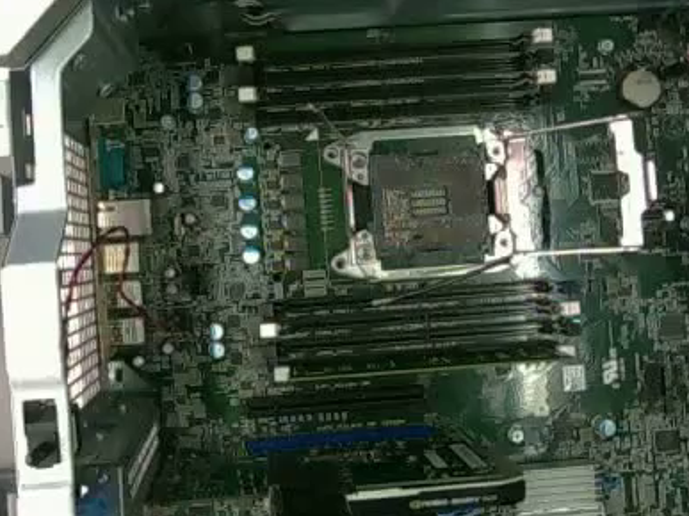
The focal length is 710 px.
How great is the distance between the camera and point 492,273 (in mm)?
370

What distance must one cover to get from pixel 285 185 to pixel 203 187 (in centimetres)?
4.2

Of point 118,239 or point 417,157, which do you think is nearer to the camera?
point 118,239

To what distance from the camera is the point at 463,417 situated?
370 mm

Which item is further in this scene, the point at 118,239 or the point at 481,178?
the point at 481,178

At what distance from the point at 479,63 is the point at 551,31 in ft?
0.120

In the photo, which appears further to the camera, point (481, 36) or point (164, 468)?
point (481, 36)

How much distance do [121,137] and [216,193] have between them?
0.181 ft

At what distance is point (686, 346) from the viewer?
385 millimetres

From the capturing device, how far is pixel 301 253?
0.355 metres

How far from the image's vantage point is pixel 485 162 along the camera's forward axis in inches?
14.42

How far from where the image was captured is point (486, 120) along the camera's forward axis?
1.206 feet

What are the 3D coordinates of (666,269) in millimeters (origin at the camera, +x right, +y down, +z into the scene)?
(165, 5, 383)

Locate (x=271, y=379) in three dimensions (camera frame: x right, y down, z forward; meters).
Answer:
(-0.037, 0.061, 0.356)

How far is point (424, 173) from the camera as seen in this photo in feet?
1.191

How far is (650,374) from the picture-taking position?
1.254ft

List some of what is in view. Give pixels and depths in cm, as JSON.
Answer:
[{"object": "motherboard", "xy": [216, 249], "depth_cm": 35.2}, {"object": "socket", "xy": [421, 193], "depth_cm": 36.3}]

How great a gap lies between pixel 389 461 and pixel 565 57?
0.223 meters
